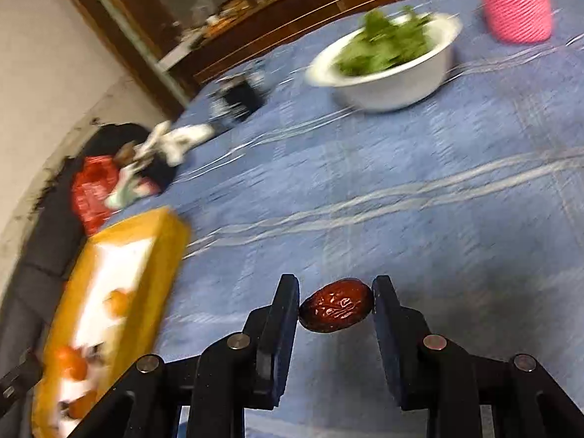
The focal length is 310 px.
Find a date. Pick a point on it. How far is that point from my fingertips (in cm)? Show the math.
Where the fingertips would meet: pixel (334, 287), depth ~ 12.9 cm
Date: pixel (337, 306), depth ~ 11.1 cm
Forward = object depth - fingertip depth = 11.1 - 12.9 = -1.8 cm
Right of the fingertips ~ 0.1 cm
Down from the fingertips ~ 0.2 cm
Distance = sqrt(forward**2 + right**2 + down**2) = sqrt((-1.8)**2 + 0.1**2 + 0.2**2) = 1.8 cm
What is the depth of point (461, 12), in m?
0.335
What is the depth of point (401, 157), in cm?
21.8
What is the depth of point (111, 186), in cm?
74.9
